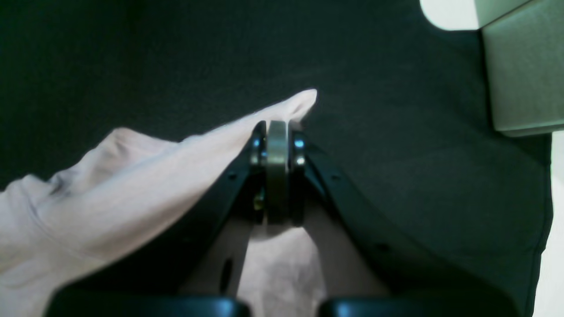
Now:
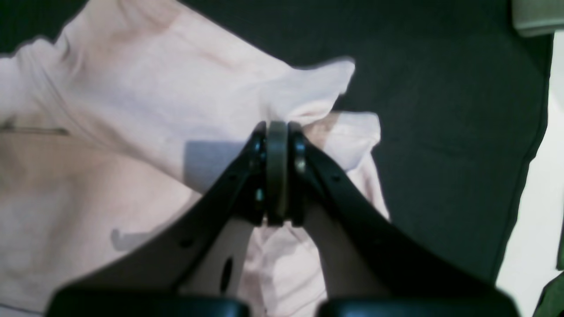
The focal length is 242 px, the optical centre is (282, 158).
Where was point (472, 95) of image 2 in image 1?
[463, 194]
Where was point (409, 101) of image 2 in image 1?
[397, 211]
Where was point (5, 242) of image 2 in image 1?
out of view
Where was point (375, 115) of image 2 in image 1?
hidden
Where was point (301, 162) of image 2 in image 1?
on the gripper
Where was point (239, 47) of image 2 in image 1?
hidden
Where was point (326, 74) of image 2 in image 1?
hidden
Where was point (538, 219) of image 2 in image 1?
out of view
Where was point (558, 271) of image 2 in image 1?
out of view
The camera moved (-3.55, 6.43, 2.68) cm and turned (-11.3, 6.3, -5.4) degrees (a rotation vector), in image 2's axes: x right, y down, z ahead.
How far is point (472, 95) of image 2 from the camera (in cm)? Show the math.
In image 1: (463, 194)
Lens distortion: small
Corrected for the turn = (463, 194) rotated by (11.3, -6.3, 5.4) degrees = (421, 159)
Parallax in y = 159 - 95 = 64 px
Pixels from centre = 159 - 158 = 1 px
Depth = (focal length · move down - pixels from centre · move ahead) / parallax = (242 · 6.43 - 1 · 2.68) / 64 = (1556.06 - 2.68) / 64 = 1553.38 / 64 = 24.3 cm
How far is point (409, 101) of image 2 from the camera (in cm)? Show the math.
In image 1: (397, 211)
Lens distortion: small
Corrected for the turn = (397, 211) rotated by (11.3, -6.3, 5.4) degrees = (360, 170)
Parallax in y = 170 - 101 = 69 px
Pixels from centre = 170 - 158 = 12 px
Depth = (focal length · move down - pixels from centre · move ahead) / parallax = (242 · 6.43 - 12 · 2.68) / 69 = (1556.06 - 32.16) / 69 = 1523.9 / 69 = 22.1 cm
